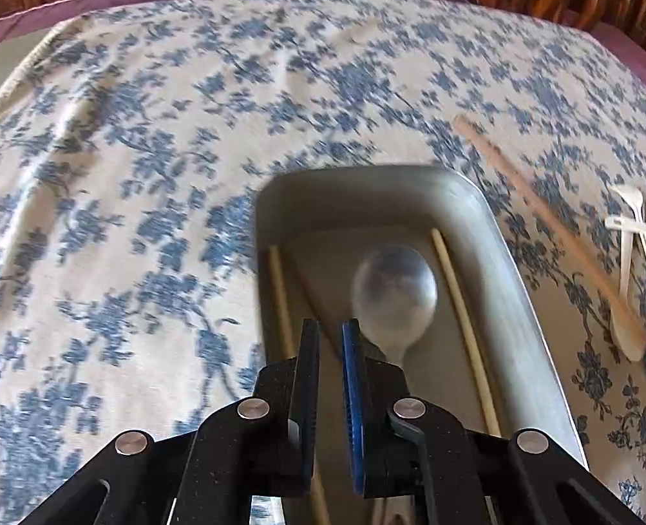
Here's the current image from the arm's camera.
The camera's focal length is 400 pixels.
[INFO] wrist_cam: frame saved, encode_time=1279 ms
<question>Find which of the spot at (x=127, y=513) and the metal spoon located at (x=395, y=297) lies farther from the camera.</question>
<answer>the metal spoon located at (x=395, y=297)</answer>
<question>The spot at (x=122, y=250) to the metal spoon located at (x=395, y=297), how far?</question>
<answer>about 16.8 cm</answer>
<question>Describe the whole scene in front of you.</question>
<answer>A grey metal tray sits on a pale cloth printed with blue flowers, and it holds a metal spoon and some thin wooden sticks. To the right of the tray are a long wooden utensil and some white cutlery. My black gripper reaches in from the bottom of the view, over the tray.</answer>
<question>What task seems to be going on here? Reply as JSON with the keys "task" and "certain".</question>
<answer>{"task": "moving utensils into or out of a metal tray", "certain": false}</answer>
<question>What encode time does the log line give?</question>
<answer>The log line gives an encode time of 1279 ms.</answer>
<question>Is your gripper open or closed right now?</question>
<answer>My gripper is slightly open, with a narrow gap between its two fingers.</answer>
